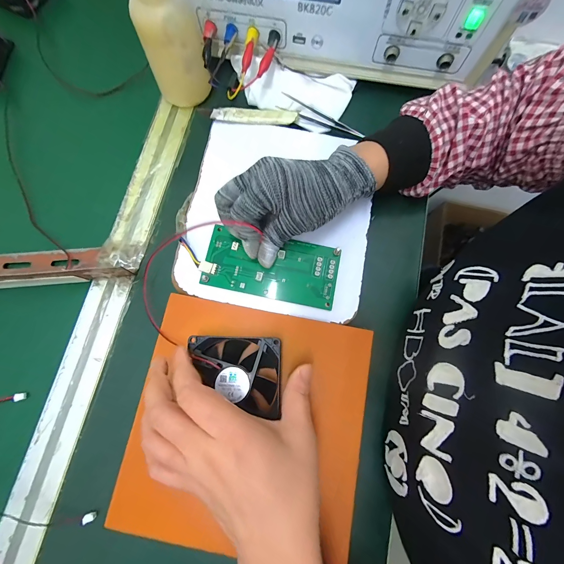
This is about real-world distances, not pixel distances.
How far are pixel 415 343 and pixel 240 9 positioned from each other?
386 mm

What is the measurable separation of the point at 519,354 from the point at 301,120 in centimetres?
31.2

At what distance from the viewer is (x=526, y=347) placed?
6.63 inches

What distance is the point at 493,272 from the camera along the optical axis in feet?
0.680

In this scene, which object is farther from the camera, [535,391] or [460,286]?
[460,286]

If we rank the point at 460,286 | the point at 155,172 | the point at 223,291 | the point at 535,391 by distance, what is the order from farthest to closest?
the point at 155,172 → the point at 223,291 → the point at 460,286 → the point at 535,391

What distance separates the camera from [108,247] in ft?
0.972

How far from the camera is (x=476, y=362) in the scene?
0.188m

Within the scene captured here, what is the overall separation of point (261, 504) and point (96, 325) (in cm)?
23.3

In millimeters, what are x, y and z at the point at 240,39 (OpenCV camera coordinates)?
(-48, -285, 321)

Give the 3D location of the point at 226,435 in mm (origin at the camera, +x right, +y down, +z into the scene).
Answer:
(-36, 99, 175)

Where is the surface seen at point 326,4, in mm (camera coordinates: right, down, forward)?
(45, -279, 274)

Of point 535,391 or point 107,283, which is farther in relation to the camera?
point 107,283

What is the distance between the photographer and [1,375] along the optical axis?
0.341m

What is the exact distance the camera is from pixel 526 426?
165mm

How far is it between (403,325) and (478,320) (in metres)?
0.078

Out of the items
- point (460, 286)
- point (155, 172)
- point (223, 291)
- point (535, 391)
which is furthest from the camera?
point (155, 172)

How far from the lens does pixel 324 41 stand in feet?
1.012

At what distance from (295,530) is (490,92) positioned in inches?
14.87

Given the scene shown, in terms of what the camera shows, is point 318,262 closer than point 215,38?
Yes

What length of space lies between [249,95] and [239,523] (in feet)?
1.336

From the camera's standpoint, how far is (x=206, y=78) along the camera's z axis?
1.016 feet

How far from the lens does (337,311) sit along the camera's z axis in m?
0.274
